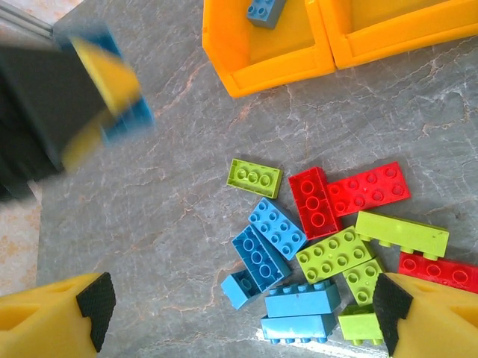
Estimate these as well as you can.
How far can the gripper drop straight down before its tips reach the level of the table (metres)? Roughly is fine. The tips are 0.21 m up.
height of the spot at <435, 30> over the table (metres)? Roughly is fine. It's 0.04 m up.
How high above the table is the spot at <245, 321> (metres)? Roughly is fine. It's 0.00 m up.
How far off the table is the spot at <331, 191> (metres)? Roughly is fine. Its height is 0.02 m.
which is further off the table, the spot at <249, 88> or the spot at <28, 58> The spot at <28, 58> is higher.
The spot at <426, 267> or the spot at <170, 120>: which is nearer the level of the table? The spot at <170, 120> is lower.
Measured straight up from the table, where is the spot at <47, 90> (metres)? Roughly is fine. Its height is 0.23 m.
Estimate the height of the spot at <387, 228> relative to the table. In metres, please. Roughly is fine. It's 0.03 m up.
